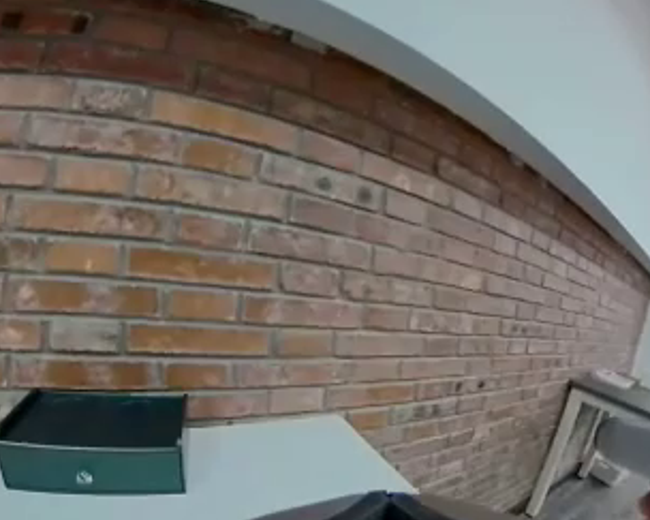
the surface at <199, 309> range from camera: 52.0 centimetres
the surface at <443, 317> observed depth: 74.1 centimetres
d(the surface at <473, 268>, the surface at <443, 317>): 15.7 centimetres
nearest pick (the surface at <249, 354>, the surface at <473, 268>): the surface at <249, 354>
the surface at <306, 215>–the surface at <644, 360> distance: 268.6 centimetres
